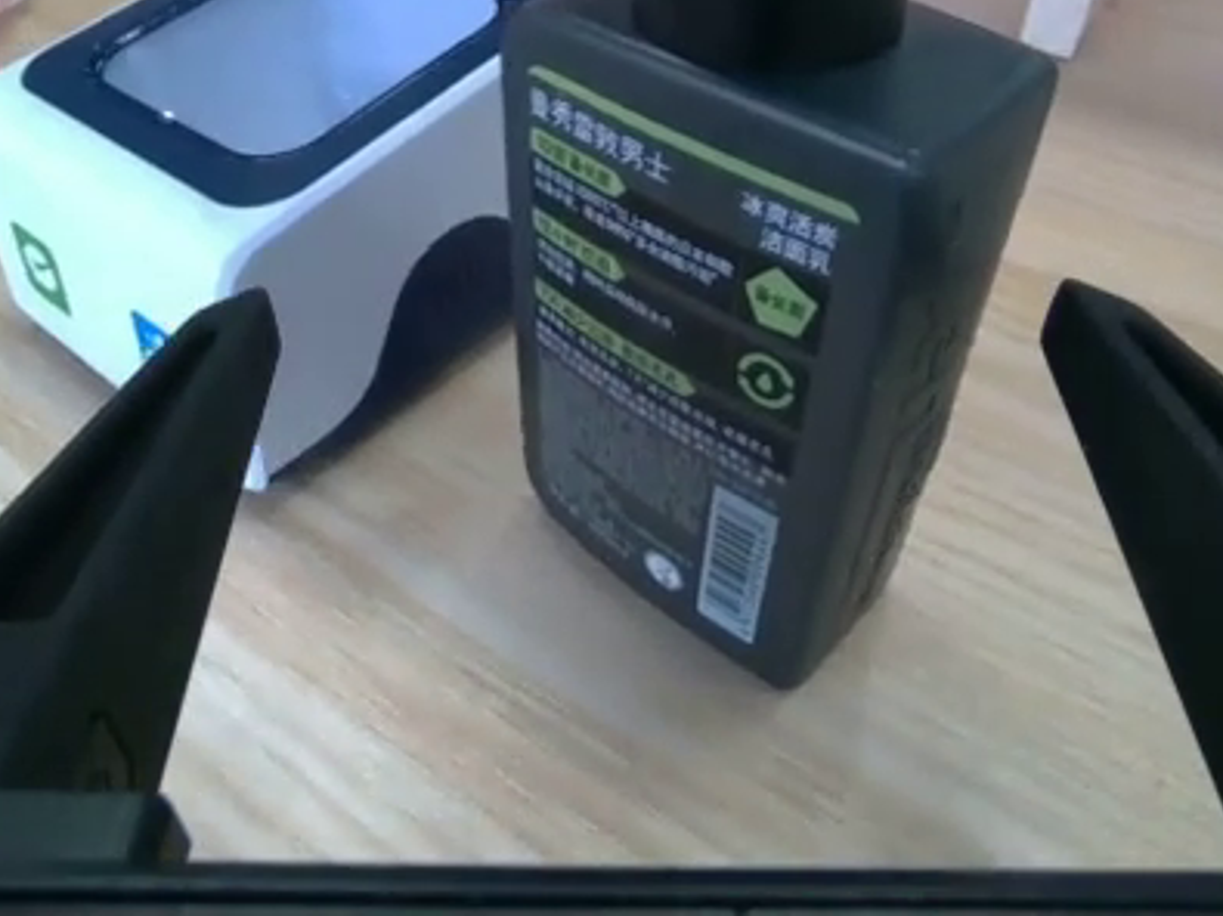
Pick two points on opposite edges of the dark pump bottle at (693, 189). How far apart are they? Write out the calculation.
True span ≈ 6.4 cm
Opposite edges: (510, 130), (990, 285)
Span in pixels = √((990 − 510)² + (285 − 130)²) = 504 px
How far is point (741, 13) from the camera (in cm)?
10.6
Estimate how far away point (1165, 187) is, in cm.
27.6
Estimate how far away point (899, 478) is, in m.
0.144
